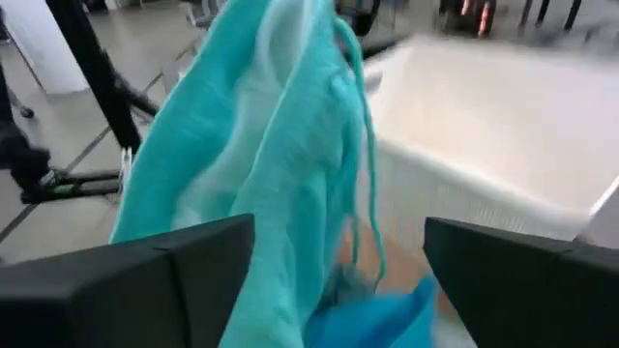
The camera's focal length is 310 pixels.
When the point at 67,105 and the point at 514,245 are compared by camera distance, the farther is the point at 67,105.
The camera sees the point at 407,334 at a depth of 25.2 cm.
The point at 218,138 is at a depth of 15.4 cm.
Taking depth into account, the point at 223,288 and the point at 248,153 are 8.0 cm apart.
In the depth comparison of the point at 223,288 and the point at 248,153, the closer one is the point at 223,288.
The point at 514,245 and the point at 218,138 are 12.8 cm apart.
